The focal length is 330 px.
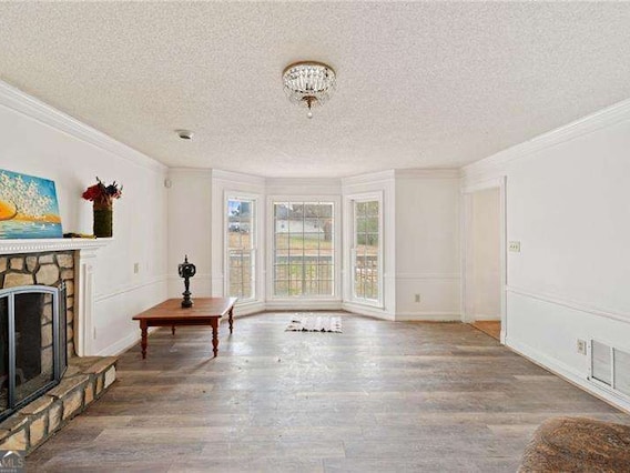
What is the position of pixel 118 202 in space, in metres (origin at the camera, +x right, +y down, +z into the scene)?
(-2.17, -0.37, 3.63)

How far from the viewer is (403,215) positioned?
16.8ft

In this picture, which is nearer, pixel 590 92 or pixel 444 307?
pixel 590 92

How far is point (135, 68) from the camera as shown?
6.39ft

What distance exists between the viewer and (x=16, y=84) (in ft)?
7.15

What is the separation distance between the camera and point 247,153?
398 centimetres

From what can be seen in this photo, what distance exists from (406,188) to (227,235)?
9.37 ft

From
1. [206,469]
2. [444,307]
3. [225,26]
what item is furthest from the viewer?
[444,307]

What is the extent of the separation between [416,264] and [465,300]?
0.88 m

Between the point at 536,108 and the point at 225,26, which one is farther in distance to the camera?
the point at 536,108

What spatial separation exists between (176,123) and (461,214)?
407 centimetres

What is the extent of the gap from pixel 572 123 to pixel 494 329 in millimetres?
2847

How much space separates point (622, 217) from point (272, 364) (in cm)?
326

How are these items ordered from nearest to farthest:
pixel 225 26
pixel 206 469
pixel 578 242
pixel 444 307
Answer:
pixel 225 26 → pixel 206 469 → pixel 578 242 → pixel 444 307

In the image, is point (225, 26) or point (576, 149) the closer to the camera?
point (225, 26)

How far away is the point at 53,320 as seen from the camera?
2.46 meters

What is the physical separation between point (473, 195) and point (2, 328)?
5.34 metres

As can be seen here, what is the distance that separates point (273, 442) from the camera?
214 centimetres

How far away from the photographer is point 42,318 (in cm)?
242

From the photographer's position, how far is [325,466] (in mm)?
1933

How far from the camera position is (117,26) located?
1557mm

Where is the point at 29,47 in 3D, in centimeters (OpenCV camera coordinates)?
(-150, -100, 173)

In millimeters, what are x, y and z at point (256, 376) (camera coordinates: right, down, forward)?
(-545, 1308, 3100)
